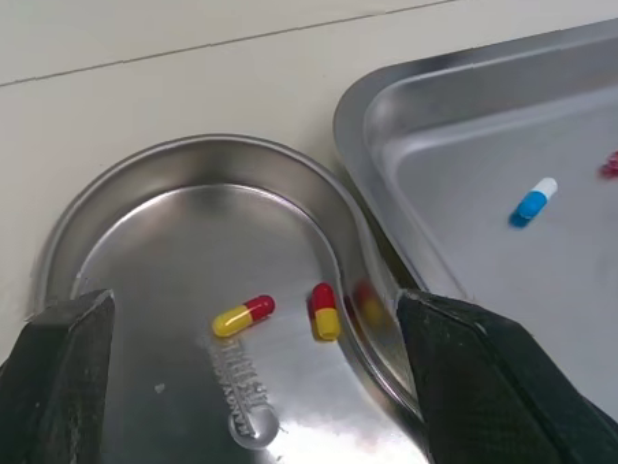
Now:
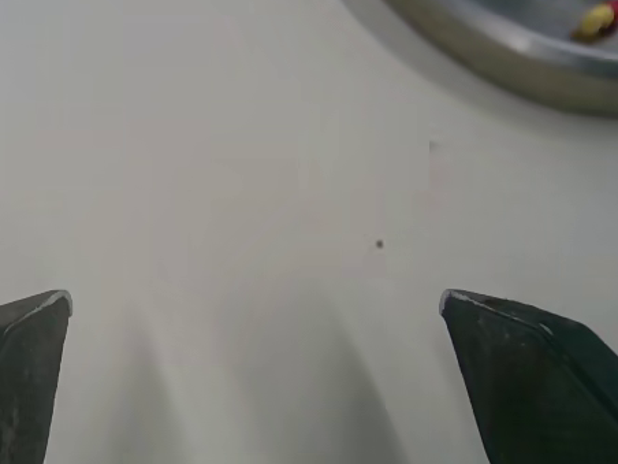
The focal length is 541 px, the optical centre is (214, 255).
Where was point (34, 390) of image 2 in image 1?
on the gripper
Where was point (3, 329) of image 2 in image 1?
on the gripper
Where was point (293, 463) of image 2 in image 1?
out of view
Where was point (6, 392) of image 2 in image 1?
on the gripper
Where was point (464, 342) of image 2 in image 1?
on the gripper
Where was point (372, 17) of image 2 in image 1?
hidden
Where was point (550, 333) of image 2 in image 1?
on the gripper
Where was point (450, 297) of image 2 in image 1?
on the gripper
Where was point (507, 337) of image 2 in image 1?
on the gripper
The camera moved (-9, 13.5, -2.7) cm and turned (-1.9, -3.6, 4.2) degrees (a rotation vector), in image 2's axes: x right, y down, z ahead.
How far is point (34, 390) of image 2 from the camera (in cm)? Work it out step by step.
Match in image 1: it moves with the camera, so can't triangulate
Depth by eye ~ 8.1 cm
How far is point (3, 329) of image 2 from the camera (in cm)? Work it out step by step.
Match in image 1: it moves with the camera, so can't triangulate
Depth by eye ~ 7.3 cm
